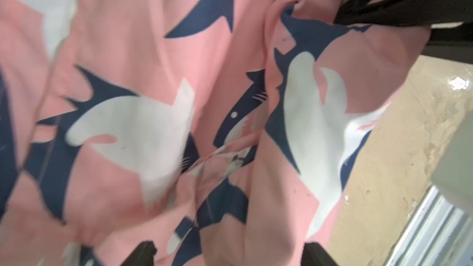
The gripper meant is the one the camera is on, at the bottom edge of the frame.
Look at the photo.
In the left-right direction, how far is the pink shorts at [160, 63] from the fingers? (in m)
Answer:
Left by 0.038 meters.
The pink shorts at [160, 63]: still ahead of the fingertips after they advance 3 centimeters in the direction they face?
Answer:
Yes.
